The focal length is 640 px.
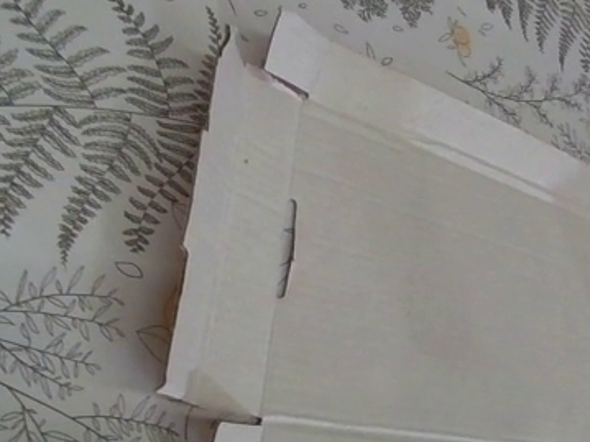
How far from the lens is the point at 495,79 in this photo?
33.1 centimetres

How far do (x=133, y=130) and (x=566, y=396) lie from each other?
23.8cm

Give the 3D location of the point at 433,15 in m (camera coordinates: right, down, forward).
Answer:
(0.069, -0.101, 0.318)

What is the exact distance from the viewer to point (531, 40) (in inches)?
13.88

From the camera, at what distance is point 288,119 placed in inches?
10.41

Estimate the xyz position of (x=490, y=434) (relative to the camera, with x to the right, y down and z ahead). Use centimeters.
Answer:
(8.9, 9.7, 27.7)

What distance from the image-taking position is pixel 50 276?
0.688 ft

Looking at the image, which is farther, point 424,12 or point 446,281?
point 424,12

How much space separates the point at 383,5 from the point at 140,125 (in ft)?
0.45

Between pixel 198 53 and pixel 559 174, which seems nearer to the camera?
pixel 198 53

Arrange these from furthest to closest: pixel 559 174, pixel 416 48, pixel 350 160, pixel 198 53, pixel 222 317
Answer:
pixel 559 174
pixel 416 48
pixel 350 160
pixel 198 53
pixel 222 317

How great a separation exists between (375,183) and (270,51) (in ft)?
0.23

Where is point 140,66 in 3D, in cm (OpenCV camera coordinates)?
(-5.4, -5.5, 24.0)

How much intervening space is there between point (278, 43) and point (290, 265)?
0.294ft

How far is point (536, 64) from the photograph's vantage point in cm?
35.1

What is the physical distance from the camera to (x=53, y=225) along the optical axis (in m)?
0.21

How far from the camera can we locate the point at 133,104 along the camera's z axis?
0.774 ft

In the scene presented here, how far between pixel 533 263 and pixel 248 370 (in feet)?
0.54

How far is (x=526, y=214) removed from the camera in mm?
319

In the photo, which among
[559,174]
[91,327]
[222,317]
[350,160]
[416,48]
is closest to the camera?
[91,327]

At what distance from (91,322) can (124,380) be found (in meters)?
0.02

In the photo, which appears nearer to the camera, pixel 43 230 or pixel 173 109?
pixel 43 230

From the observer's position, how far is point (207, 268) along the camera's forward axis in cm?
23.1
